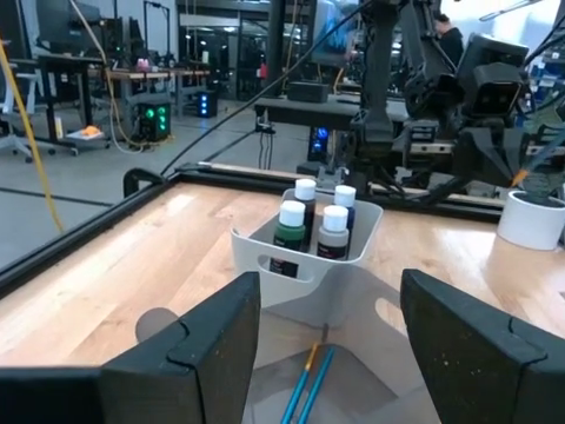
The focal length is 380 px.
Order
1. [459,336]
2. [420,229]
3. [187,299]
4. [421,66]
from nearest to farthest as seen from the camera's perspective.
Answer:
[459,336], [187,299], [421,66], [420,229]

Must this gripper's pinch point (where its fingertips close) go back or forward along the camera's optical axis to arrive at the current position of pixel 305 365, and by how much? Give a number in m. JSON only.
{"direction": "forward", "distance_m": 0.225}

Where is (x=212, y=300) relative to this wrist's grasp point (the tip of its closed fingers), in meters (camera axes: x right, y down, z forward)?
(-0.028, -0.001, -0.025)

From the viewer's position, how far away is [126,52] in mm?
4311

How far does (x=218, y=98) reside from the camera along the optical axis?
5106 mm

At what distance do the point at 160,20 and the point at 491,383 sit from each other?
17.609ft

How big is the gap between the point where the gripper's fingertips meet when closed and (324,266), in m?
0.244

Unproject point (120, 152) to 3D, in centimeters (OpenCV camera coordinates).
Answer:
(-169.1, -62.1, 403.3)

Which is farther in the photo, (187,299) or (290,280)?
(187,299)

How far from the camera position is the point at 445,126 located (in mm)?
471

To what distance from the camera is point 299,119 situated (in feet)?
3.698

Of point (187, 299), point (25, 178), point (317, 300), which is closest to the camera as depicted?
point (317, 300)

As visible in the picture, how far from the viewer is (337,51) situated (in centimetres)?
114.1

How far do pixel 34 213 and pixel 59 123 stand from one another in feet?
5.334

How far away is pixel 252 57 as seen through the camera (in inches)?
194.01

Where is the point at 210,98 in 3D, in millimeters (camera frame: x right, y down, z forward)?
(-951, -1499, 5072)

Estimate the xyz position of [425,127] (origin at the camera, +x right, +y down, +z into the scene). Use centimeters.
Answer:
(16.5, -9.7, 43.5)

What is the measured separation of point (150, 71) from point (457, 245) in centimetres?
453.6

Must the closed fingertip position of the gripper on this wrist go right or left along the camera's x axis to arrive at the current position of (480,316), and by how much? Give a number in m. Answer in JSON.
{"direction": "right", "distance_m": 0.025}

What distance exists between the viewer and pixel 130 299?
406 millimetres

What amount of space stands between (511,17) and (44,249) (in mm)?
4574

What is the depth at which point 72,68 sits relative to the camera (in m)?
3.661

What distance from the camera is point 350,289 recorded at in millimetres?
346

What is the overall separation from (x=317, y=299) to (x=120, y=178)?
3.248 meters

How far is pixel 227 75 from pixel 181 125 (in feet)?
2.954

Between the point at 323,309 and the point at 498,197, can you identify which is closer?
the point at 323,309

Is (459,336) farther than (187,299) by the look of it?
No
